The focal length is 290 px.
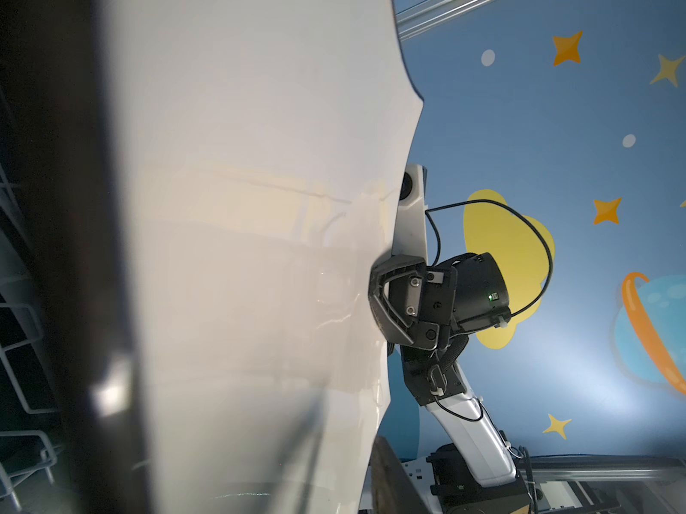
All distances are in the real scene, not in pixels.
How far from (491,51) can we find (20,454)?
35.28 inches

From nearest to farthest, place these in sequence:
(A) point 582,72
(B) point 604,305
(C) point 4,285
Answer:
(C) point 4,285, (A) point 582,72, (B) point 604,305

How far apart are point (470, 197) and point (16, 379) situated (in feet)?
2.533

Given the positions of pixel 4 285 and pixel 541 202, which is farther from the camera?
pixel 541 202

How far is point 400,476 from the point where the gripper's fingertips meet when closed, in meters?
0.034

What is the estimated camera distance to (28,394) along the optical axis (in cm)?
22.1

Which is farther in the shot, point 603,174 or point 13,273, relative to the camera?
point 603,174

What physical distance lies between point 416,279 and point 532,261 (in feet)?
1.934

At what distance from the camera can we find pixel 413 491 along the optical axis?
0.203 ft

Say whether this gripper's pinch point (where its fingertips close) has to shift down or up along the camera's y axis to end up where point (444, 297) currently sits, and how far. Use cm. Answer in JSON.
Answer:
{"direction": "up", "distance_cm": 2.7}

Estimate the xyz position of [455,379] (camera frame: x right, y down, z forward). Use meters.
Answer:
(0.125, 0.131, 0.325)

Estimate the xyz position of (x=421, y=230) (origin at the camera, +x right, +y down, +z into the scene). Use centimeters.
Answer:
(6.4, -1.9, 25.3)

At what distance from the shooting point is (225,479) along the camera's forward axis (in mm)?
71

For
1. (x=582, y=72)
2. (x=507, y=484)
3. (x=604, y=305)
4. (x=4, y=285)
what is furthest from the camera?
(x=604, y=305)

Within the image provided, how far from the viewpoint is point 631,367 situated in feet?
2.293

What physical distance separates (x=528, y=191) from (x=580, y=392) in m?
0.467

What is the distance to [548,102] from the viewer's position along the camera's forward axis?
2.126ft

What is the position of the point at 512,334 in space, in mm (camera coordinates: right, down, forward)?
(406, 180, 721)

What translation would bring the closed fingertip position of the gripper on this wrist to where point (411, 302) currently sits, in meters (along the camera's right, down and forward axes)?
(0.062, -0.025, 0.141)

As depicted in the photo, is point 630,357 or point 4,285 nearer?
point 4,285

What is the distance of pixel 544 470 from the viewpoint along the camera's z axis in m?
0.706

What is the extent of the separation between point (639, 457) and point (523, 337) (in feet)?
1.287

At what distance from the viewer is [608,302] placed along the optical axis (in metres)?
0.686

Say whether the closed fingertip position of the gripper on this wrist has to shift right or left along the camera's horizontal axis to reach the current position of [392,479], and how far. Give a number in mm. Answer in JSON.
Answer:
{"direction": "right", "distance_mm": 21}

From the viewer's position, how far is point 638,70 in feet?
2.053

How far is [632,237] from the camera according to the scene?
2.177 ft

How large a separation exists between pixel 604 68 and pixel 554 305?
0.441 metres
